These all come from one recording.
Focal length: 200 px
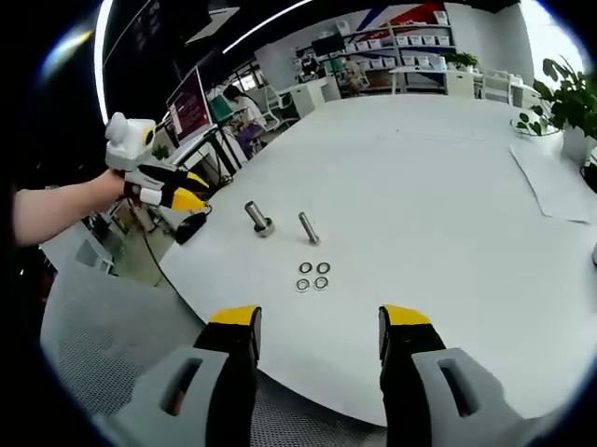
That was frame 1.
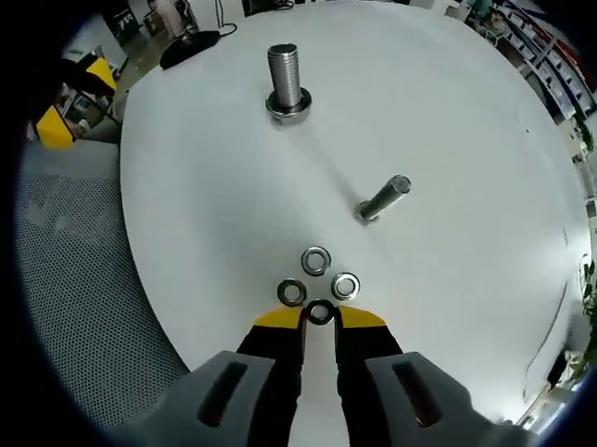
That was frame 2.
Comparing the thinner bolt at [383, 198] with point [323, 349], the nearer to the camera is the thinner bolt at [383, 198].
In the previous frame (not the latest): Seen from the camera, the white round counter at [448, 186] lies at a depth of 27.9 cm.
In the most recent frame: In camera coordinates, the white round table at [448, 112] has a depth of 15.9 cm.
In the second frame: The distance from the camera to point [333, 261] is 13.3 cm.
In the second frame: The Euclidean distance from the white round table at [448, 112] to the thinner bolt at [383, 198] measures 18.1 cm.
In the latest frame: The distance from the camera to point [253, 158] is 14.6 cm.
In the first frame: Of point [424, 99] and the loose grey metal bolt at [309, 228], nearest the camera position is the loose grey metal bolt at [309, 228].
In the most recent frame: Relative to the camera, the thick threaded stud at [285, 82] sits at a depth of 10.7 cm.
